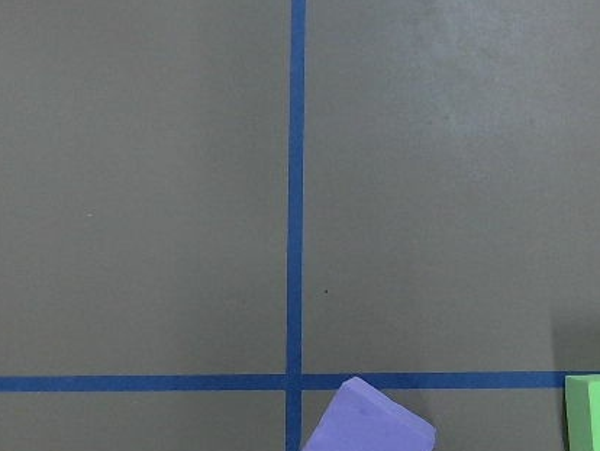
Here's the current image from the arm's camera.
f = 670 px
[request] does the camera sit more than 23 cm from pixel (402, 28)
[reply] Yes.
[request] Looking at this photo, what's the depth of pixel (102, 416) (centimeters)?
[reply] 44.5
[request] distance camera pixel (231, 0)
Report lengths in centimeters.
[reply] 47.6
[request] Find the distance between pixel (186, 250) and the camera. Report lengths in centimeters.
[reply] 45.3
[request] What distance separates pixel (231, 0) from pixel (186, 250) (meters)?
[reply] 0.177
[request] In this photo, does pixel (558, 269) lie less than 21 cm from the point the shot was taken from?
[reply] No.
